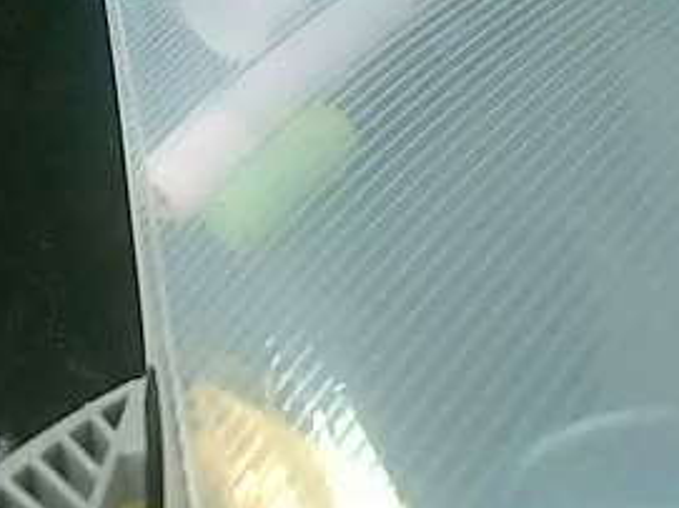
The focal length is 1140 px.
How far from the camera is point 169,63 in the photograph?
0.627ft

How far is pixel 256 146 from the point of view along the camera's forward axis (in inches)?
7.13

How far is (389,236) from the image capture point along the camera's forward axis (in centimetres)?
17.1

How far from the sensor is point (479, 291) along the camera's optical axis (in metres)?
0.17

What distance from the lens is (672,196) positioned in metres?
0.18

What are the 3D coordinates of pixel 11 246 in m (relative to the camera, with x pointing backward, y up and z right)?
(-0.229, 0.002, -0.067)

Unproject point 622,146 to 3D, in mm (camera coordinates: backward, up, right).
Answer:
(-188, 18, 46)

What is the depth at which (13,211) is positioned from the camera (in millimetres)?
231

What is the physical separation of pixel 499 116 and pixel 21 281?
10.3 cm

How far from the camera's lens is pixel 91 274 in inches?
9.09

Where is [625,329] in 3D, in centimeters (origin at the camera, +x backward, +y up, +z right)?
(-16.8, -1.1, 4.1)

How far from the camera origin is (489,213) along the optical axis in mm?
176

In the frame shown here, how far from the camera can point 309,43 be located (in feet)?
0.64
